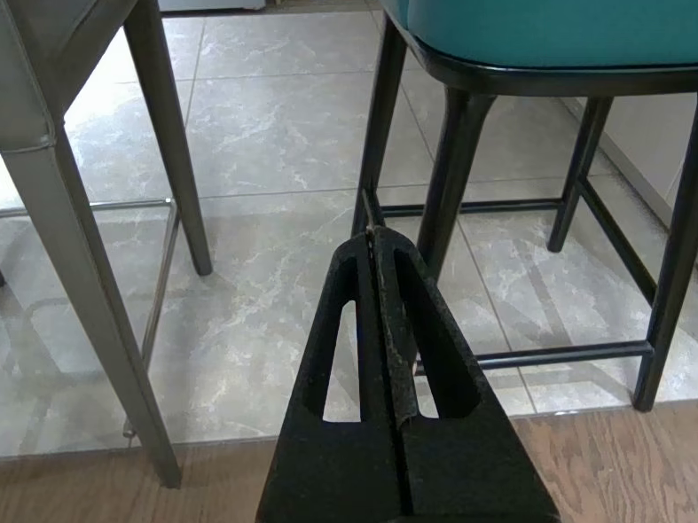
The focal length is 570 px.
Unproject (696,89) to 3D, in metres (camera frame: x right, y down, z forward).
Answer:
(0.314, -0.156, 0.528)

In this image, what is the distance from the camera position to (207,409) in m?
0.88

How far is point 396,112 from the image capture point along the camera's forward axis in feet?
5.21

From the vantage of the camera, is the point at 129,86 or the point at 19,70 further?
the point at 129,86

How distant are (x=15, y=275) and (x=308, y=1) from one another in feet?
5.23

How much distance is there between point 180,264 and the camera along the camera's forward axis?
1120mm

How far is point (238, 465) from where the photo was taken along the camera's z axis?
0.81 m

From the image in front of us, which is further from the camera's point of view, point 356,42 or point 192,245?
point 356,42

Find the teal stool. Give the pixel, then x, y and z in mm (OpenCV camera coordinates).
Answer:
(599, 1), at (189, -197, 439)

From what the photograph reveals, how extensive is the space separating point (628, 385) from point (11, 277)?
1.13m

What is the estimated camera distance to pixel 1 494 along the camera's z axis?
770 millimetres

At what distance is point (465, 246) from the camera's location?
1181 mm

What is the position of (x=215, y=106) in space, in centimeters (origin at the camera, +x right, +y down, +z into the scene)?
(-37.7, -43.7, 159.7)

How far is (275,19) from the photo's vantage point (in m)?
2.08

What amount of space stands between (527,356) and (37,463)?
71.7 centimetres

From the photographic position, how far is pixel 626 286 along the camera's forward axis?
3.606 feet

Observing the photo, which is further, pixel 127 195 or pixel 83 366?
pixel 127 195

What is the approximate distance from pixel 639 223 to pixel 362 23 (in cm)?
125.3
